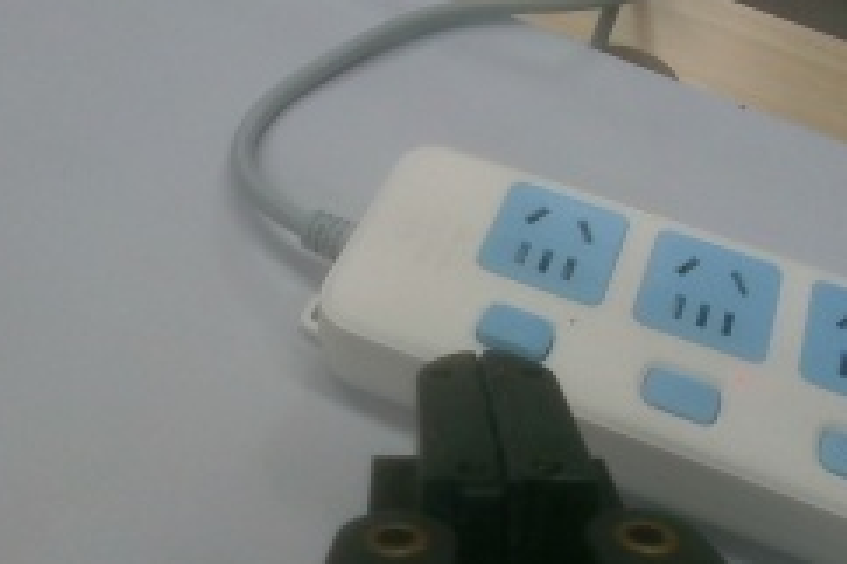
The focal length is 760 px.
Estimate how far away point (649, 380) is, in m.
0.181
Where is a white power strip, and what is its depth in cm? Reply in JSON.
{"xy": [785, 394], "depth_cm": 18.1}
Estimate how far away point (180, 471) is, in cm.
19.6
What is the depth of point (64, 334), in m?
0.216
